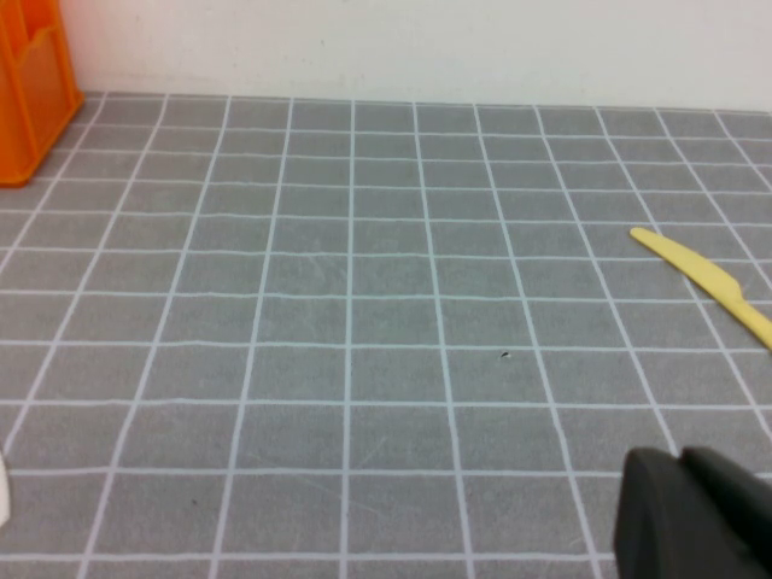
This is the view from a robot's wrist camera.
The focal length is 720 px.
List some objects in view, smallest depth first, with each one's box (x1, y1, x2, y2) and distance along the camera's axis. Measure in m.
- yellow plastic knife: [630, 228, 772, 350], 0.414 m
- orange plastic bin: [0, 0, 83, 186], 0.480 m
- white object: [60, 0, 772, 111], 0.560 m

